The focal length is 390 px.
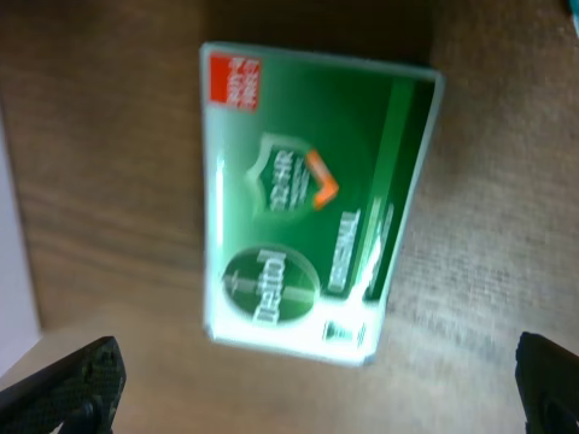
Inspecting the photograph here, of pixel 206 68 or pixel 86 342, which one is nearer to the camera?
pixel 206 68

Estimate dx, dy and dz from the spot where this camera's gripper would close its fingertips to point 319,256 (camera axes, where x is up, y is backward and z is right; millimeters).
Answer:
(24, -9, 3)

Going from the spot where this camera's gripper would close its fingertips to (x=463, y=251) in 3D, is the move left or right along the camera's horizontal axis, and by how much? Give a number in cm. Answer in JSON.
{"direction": "right", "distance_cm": 5.3}

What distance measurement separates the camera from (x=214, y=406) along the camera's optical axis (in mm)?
180

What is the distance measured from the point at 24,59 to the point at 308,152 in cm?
9.8

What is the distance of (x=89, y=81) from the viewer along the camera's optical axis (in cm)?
12.4

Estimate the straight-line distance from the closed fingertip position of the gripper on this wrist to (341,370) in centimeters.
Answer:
7.1

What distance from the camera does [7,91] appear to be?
0.130m

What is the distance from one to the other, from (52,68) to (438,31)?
0.115m

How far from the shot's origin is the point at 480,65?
103 millimetres

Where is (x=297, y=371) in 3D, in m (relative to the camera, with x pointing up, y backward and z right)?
(-0.064, -0.163, 0.004)

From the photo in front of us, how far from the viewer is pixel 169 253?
0.483ft

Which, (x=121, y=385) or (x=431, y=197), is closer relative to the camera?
(x=121, y=385)

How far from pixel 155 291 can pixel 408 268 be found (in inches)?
3.82

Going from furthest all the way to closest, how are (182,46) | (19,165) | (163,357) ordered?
(163,357) → (19,165) → (182,46)

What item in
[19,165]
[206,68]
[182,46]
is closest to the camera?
[206,68]

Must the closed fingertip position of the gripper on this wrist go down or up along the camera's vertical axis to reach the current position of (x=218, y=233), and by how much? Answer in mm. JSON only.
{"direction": "up", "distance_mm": 30}

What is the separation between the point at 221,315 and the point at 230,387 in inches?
2.71

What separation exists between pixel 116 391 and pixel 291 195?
6.3 centimetres

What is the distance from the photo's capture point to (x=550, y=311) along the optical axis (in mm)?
131

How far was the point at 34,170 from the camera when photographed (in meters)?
0.142

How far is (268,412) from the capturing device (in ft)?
0.578

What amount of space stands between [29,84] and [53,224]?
5.1 cm

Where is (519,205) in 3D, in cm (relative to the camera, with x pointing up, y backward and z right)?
(0.4, -11.7, 7.1)

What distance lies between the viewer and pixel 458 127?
0.363 ft

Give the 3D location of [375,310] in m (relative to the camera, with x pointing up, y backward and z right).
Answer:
(-0.027, -0.110, 0.025)
